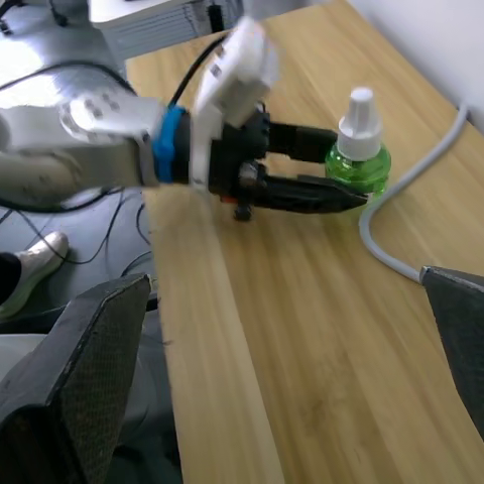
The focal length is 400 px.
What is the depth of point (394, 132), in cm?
33.4
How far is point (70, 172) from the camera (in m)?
0.25
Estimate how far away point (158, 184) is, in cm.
27.5
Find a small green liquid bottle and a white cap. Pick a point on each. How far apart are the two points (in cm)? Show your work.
Small green liquid bottle: at (358, 161), depth ≈ 27.6 cm
White cap: at (360, 126), depth ≈ 25.8 cm
Difference in the image plane ≈ 2.0 cm
Depth difference = 27.6 − 25.8 = 1.8 cm
Total distance = √(difference in the image plane² + depth difference²) = √(2.0² + 1.8²) = 2.7 cm
